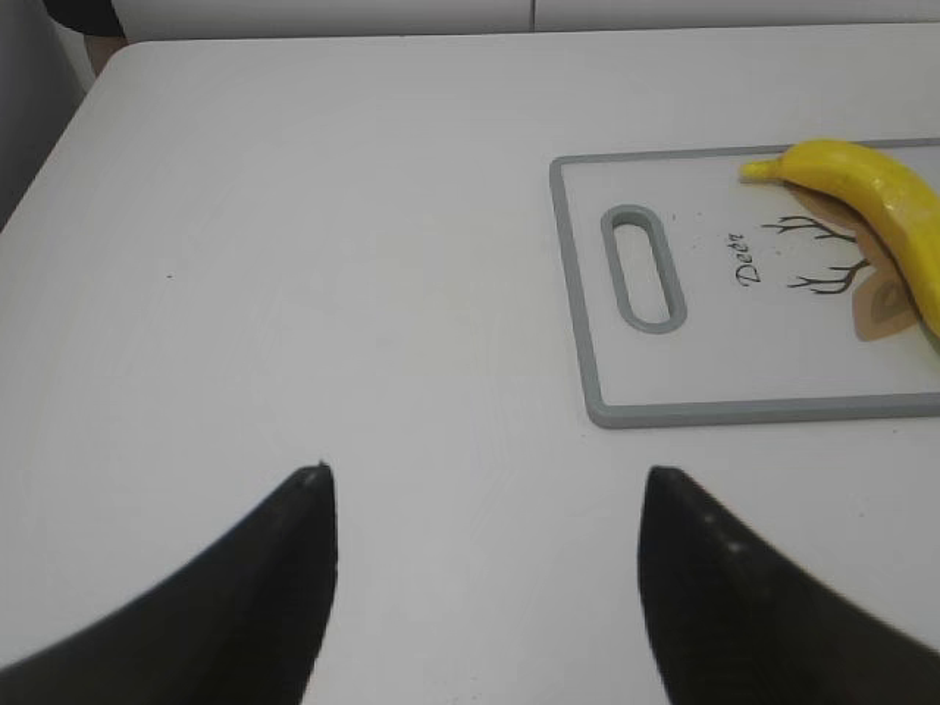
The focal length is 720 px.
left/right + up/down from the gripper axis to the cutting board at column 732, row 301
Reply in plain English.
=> The gripper should go 15.0 cm right and 6.2 cm down.
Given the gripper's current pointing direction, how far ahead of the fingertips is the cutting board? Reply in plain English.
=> The cutting board: 31.2 cm.
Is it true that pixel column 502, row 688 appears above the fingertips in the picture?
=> No.
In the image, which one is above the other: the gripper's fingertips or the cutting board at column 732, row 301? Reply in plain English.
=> The cutting board at column 732, row 301 appears above the gripper's fingertips in the image.
